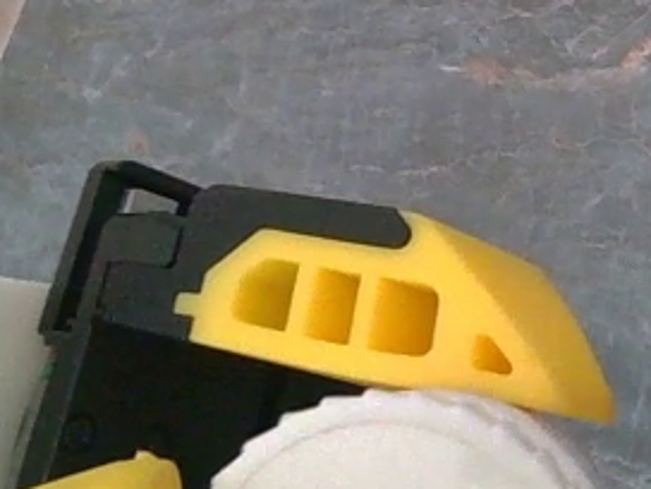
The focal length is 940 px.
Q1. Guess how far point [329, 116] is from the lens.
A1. 48.4 cm from the camera.

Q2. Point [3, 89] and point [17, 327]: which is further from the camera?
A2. Point [3, 89] is more distant.

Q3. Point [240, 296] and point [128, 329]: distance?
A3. Close to 3.0 cm.

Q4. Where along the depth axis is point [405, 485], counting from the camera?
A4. Around 8.4 cm.

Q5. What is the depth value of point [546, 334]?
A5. It's 13.4 cm away.

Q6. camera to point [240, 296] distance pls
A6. Roughly 15.0 cm.

